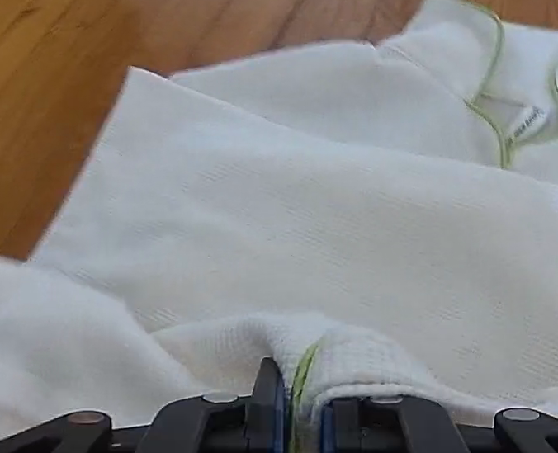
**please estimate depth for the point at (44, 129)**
48.0 centimetres

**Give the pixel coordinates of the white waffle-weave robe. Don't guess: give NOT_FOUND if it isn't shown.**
(390, 223)

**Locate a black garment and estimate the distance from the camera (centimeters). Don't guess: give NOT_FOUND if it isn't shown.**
NOT_FOUND

